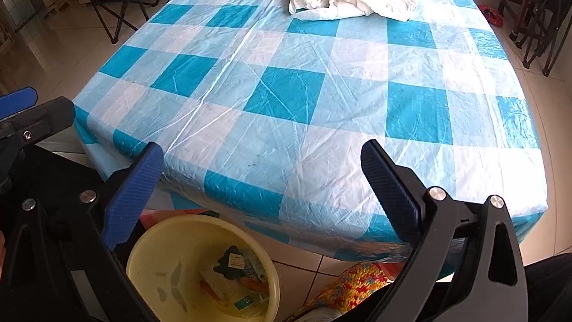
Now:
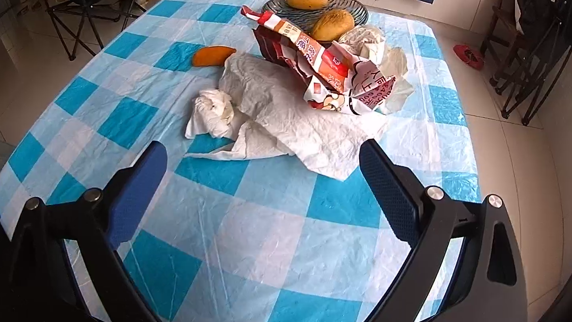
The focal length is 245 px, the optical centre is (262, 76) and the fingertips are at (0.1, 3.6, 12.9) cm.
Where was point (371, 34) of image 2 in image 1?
out of view
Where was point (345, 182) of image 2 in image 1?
[406, 25]
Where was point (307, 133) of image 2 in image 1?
out of view
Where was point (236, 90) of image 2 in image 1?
out of view
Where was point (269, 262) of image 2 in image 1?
[373, 67]
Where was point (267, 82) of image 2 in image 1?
out of view
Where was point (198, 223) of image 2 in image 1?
[314, 53]
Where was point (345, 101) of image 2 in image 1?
out of view
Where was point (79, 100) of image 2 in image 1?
[176, 16]
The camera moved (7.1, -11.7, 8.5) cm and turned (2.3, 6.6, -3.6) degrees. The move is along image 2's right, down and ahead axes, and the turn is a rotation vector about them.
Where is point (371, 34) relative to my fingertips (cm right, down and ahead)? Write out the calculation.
Match in image 1: out of view, so can't triangulate
Estimated depth ~ 25.4 cm
Right of the camera ~ 12.3 cm
Down from the camera ~ -4.8 cm
Offset = (right, down, depth) - fingertips = (12.3, -4.8, 25.4) - (0.1, 3.6, 12.9) = (12.2, -8.4, 12.5) cm
Would the fingertips close on that exact spot? no
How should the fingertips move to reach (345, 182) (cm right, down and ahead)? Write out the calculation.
Match in image 1: (406, 25)
Lens distortion: too large to triangulate
Estimated depth ~ 16.9 cm
Right of the camera ~ 6.4 cm
Down from the camera ~ 8.2 cm
Offset = (right, down, depth) - fingertips = (6.4, 8.2, 16.9) - (0.1, 3.6, 12.9) = (6.3, 4.6, 4.0) cm
Would the fingertips close on that exact spot? no
